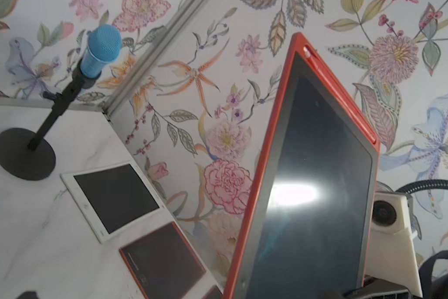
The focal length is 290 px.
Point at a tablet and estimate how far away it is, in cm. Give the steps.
Location: (113, 194)
Edges: (99, 168), (132, 225)
Size in pixels = √((132 − 99)² + (225 − 168)²) = 66 px
Physical size ≈ 14.4 cm
Depth = focal length × physical size ÷ size in pixels = 290 × 14.4 ÷ 66 = 63.3 cm
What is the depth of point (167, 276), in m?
0.618
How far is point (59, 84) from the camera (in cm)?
73.8
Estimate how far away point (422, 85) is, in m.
0.621
